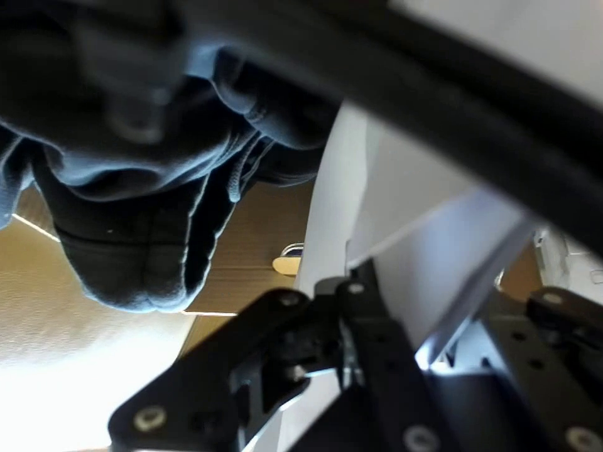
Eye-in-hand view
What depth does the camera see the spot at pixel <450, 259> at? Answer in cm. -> 10.9 cm
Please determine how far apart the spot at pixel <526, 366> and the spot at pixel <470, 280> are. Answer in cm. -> 2.2 cm
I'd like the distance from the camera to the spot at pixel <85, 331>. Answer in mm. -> 425 mm
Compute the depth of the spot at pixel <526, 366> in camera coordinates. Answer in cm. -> 9.0 cm
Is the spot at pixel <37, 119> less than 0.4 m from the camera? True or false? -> True
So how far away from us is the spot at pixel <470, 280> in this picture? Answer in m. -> 0.105 m
